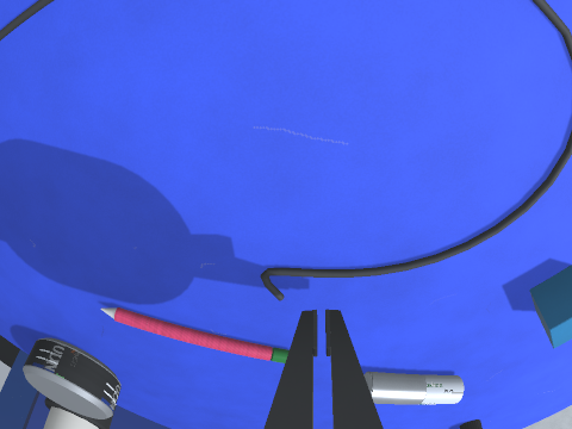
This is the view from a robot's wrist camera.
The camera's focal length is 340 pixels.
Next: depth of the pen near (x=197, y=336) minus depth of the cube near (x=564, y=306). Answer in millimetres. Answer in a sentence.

The depth gap between the cube near (x=564, y=306) and the farther pen near (x=197, y=336) is 49 mm.

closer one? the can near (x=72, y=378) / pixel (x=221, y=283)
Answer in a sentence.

Looking at the can near (x=72, y=378) and pixel (x=221, y=283), the camera sits closer to pixel (x=221, y=283).

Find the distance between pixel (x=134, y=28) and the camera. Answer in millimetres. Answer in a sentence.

The distance from the camera to pixel (x=134, y=28) is 88 mm.

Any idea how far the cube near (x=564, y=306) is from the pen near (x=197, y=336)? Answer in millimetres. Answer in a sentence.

The real-world distance between the cube near (x=564, y=306) and the pen near (x=197, y=336) is approximately 193 mm.

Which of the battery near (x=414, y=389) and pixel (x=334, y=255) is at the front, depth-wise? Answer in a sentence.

When the battery near (x=414, y=389) and pixel (x=334, y=255) are compared by distance to the camera, the closer is pixel (x=334, y=255).

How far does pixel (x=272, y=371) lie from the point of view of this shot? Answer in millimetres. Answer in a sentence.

Pixel (x=272, y=371) sits 202 mm from the camera.

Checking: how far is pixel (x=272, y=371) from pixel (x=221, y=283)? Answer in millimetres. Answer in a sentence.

Going straight from pixel (x=272, y=371) to pixel (x=221, y=283) covers 87 mm.

